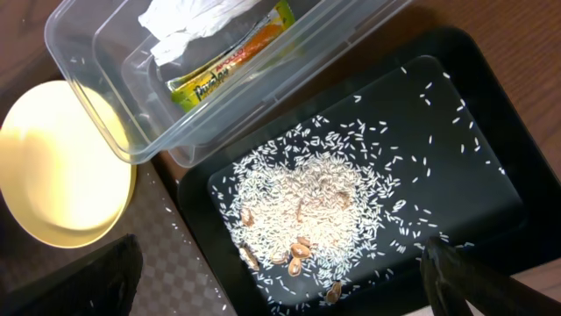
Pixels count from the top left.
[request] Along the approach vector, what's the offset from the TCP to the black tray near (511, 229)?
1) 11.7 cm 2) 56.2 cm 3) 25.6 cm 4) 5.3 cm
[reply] 1
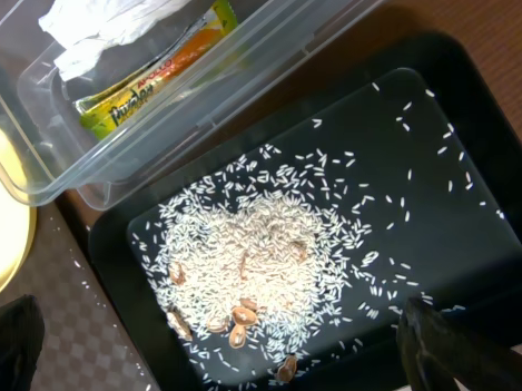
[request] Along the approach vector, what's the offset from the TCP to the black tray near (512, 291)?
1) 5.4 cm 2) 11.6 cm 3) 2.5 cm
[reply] 2
